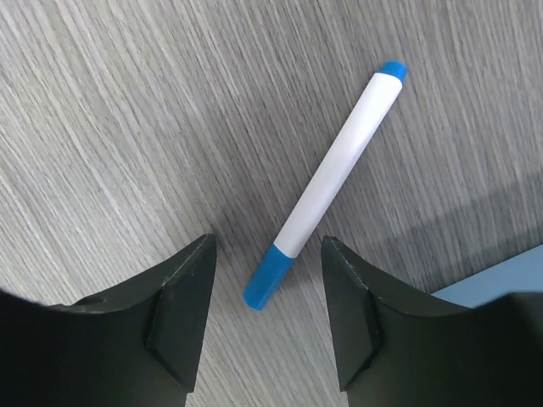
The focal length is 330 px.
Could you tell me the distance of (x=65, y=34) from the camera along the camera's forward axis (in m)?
0.129

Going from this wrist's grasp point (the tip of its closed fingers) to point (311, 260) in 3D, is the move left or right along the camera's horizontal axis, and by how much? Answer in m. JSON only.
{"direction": "right", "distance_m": 0.021}

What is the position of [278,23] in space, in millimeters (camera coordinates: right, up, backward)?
(2, 73, -134)

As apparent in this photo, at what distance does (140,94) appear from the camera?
13.6 cm

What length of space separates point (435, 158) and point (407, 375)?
11.6 cm

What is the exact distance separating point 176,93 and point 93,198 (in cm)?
5.8

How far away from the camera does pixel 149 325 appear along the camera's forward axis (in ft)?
0.240

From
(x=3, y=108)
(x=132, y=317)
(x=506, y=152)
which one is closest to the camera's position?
(x=132, y=317)

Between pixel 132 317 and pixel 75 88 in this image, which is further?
pixel 75 88

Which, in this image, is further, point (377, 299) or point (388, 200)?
point (388, 200)

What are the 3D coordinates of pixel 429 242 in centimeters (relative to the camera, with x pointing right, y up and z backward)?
(7.7, -1.9, -16.2)

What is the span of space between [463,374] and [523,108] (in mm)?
152

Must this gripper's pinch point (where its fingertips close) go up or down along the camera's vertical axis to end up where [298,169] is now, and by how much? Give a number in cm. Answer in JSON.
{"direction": "up", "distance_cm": 3.3}

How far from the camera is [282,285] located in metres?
0.161

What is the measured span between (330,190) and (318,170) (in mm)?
10

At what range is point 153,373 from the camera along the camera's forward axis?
0.076 metres

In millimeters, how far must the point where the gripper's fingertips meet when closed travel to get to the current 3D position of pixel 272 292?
23

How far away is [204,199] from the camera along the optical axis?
0.148 metres

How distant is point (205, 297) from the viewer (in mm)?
131

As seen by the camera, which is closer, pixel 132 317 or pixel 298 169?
pixel 132 317

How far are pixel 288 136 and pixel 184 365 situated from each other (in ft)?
0.317

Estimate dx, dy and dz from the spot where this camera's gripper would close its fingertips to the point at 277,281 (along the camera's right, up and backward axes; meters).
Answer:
(0.005, -0.017, -0.002)

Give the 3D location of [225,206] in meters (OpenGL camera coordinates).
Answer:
(-0.021, -0.001, -0.150)

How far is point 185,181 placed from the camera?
0.478ft

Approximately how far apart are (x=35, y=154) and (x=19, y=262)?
0.164 ft

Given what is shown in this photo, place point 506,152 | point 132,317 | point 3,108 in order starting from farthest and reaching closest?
1. point 506,152
2. point 3,108
3. point 132,317

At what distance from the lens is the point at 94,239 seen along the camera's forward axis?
5.84 inches
